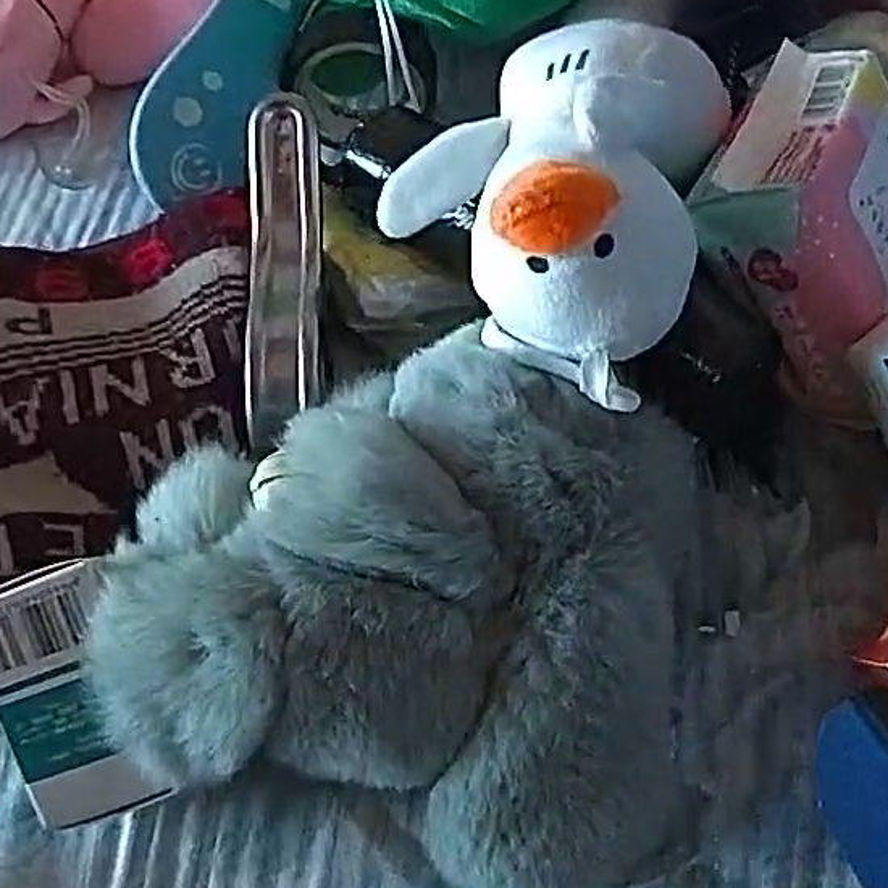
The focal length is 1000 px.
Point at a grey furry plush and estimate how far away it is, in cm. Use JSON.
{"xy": [477, 583], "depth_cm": 20.8}
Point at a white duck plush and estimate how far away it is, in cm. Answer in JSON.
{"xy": [611, 110], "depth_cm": 22.3}
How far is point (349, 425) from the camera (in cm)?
22.2
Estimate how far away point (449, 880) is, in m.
0.218
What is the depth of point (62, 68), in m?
0.386
